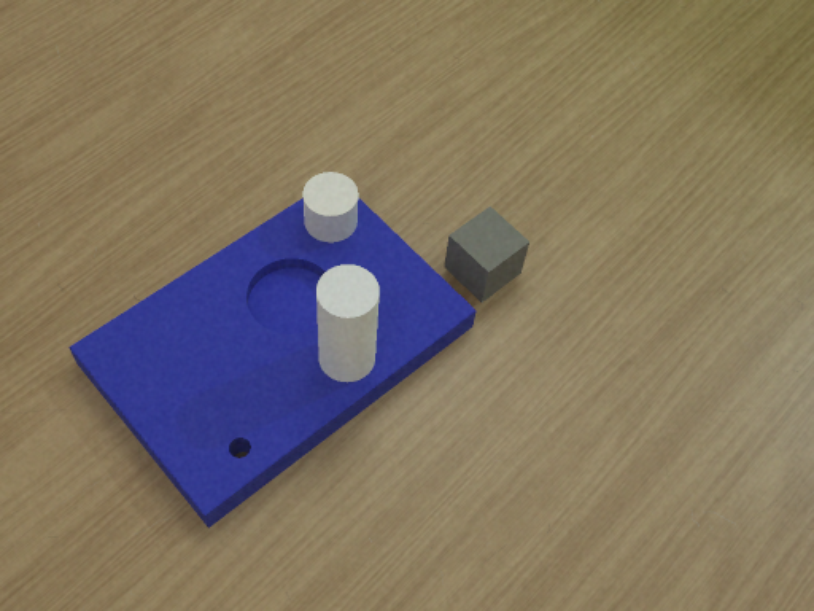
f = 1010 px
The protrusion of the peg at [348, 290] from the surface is 0.055 m.
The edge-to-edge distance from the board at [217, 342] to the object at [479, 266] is 0.012 m.
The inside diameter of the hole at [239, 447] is 0.009 m.
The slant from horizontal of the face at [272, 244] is 0°.
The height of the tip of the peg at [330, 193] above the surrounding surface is 0.021 m.
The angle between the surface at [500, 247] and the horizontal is 0°.
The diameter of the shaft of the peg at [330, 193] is 0.026 m.
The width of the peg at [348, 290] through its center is 0.025 m.
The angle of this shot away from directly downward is 32°.
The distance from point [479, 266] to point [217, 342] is 0.124 m.
